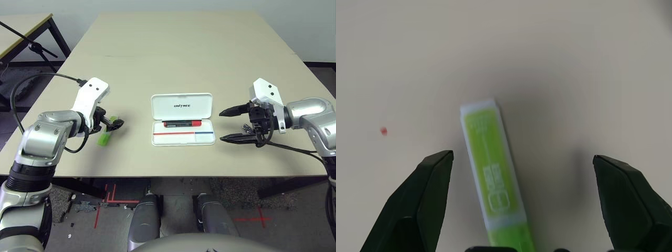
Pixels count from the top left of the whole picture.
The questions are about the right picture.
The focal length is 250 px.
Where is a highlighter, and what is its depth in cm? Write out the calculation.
Pixel: (493, 173)
Opposite edges: (475, 185), (515, 175)
Apparent size = √((515 − 475)² + (185 − 175)²) = 41 px
Physical size ≈ 2.5 cm
Depth = focal length × physical size / apparent size = 250 × 2.5 / 41 = 15.2 cm
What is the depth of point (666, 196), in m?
0.148
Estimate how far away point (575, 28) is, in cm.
16.2
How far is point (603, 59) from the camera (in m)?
0.160
